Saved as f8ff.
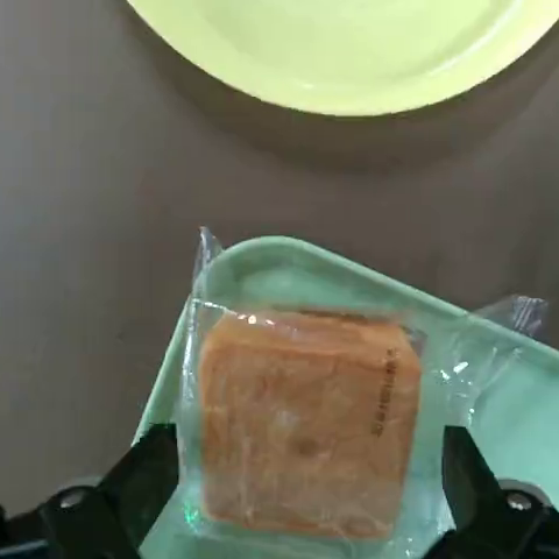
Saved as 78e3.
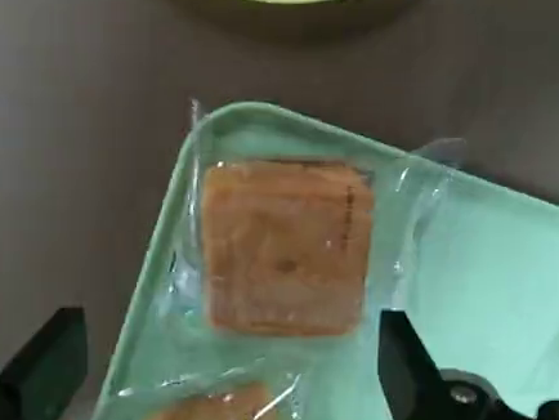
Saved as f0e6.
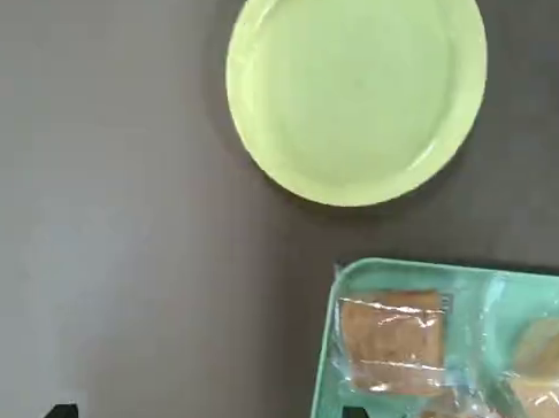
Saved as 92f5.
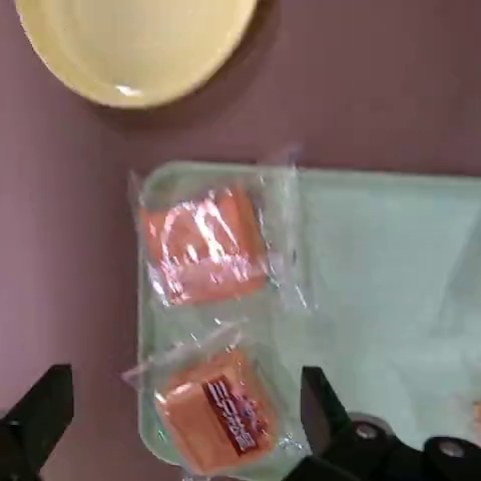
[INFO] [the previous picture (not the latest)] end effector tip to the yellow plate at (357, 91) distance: 0.275 m
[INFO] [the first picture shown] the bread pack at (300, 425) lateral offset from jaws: Left: 0.003 m
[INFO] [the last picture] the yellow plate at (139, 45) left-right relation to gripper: Left
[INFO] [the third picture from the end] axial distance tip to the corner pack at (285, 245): 0.056 m
